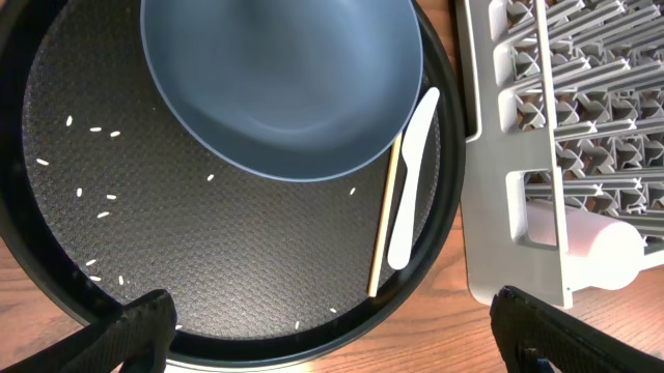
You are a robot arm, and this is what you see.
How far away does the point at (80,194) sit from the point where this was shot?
Approximately 23.0 cm.
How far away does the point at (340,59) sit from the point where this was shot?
Approximately 29.8 cm.
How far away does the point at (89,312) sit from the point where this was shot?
Approximately 22.0 cm.
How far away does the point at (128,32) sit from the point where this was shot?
Approximately 24.2 cm.
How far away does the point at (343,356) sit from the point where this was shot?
Approximately 29.8 cm.
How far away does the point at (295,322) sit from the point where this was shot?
Approximately 27.9 cm.
